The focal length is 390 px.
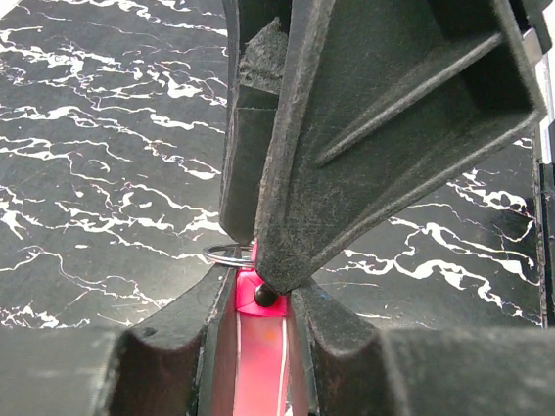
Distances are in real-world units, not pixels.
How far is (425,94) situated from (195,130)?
366 millimetres

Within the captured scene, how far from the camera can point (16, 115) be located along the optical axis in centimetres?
42.4

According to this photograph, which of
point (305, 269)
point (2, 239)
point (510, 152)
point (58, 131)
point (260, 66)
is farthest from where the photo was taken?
point (510, 152)

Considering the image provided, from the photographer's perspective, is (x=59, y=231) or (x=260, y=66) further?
(x=59, y=231)

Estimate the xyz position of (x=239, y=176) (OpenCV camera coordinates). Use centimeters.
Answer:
(-1.4, -1.1, 13.7)

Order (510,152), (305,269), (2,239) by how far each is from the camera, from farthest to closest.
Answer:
(510,152) → (2,239) → (305,269)

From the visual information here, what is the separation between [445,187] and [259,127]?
0.33 metres

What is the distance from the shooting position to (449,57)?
91mm

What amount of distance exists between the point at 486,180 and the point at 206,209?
0.30 metres

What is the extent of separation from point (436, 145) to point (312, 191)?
0.04 m

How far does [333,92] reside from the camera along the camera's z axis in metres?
0.09

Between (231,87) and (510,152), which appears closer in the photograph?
(231,87)

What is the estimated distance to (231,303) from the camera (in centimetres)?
10.3

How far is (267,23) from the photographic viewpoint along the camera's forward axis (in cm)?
13.0

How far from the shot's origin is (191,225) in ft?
1.19

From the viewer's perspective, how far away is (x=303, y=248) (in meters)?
0.10

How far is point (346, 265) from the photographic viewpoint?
0.35 meters

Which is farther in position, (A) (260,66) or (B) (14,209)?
(B) (14,209)

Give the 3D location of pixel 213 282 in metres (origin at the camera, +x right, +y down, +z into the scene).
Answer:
(-0.018, 0.021, 0.108)

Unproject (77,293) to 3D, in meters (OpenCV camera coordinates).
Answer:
(-0.171, 0.073, 0.320)

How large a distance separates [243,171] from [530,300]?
33.3 centimetres

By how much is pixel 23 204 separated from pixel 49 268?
0.264 ft

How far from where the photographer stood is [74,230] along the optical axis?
352 mm
